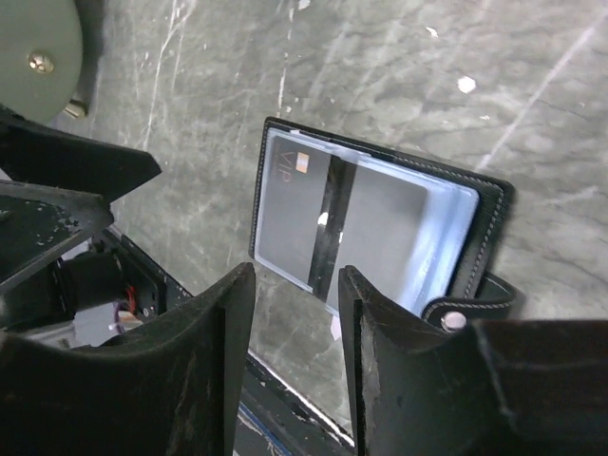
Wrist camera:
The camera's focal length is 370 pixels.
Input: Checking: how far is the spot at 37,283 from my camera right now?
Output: Approximately 37.4 centimetres.
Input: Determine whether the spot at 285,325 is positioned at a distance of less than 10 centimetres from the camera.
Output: No.
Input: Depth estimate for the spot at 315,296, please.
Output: About 23.2 centimetres.
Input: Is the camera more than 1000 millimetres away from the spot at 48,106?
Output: No.
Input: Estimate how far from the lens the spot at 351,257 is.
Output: Approximately 20.8 centimetres.
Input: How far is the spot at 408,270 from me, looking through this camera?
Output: 18.5 centimetres, roughly.
